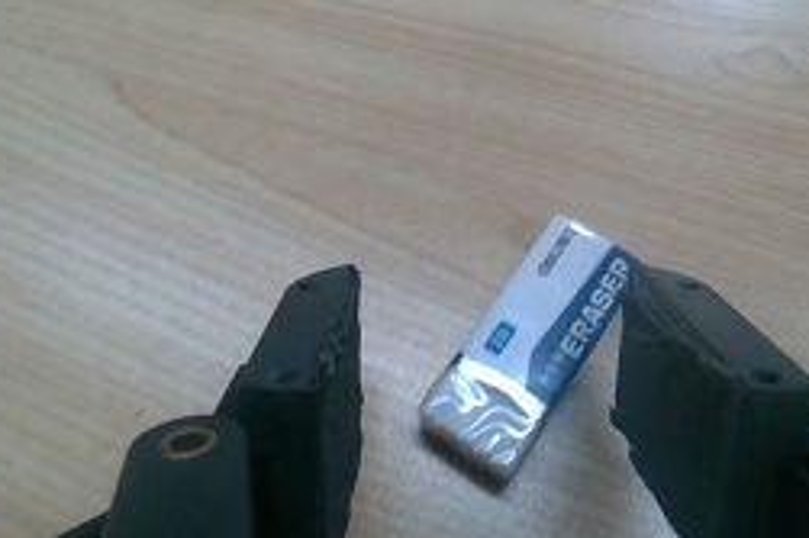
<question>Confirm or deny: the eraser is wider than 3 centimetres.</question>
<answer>No.</answer>
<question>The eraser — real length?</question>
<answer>4 centimetres.</answer>
